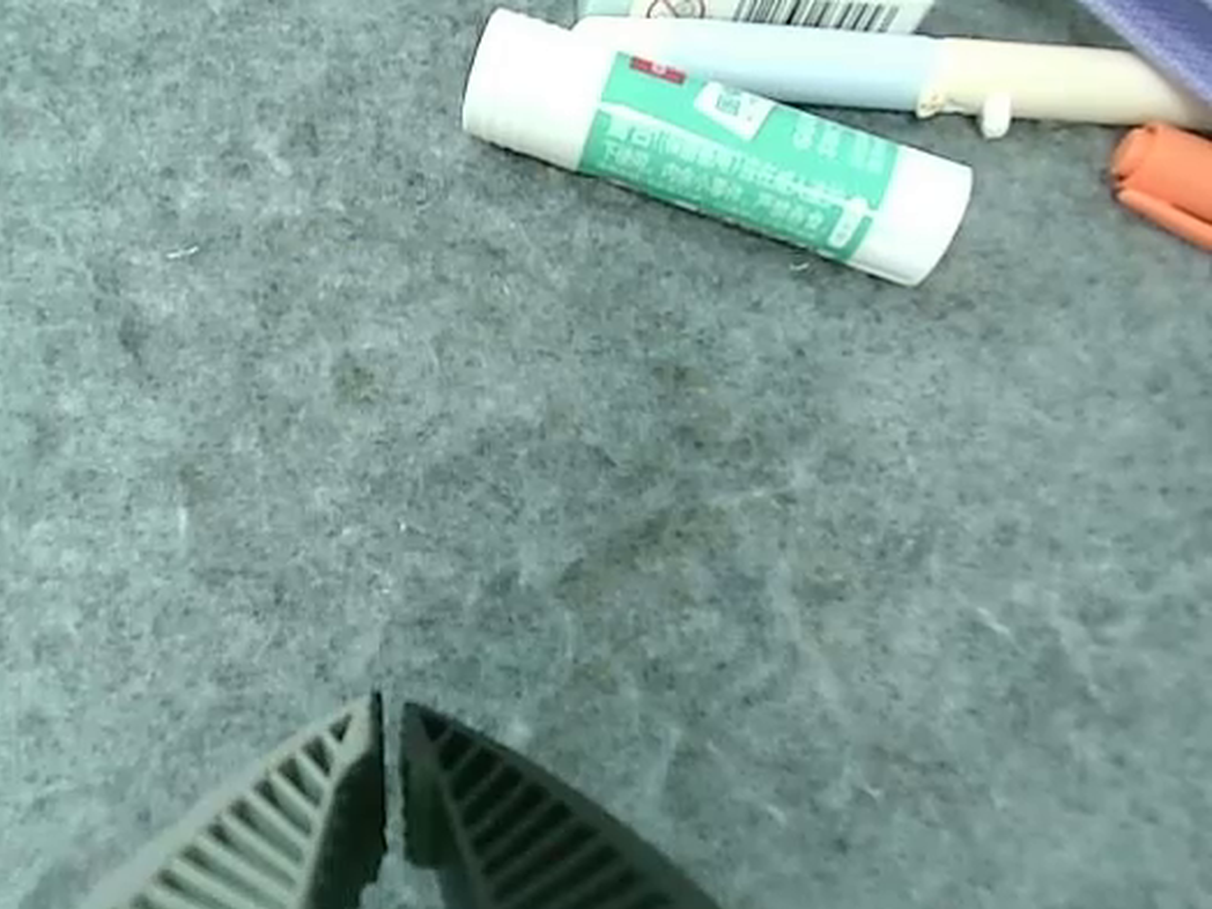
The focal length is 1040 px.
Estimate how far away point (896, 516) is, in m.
0.17
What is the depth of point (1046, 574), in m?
0.17
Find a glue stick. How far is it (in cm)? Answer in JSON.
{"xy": [713, 144], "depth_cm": 16.4}
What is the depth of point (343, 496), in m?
0.16
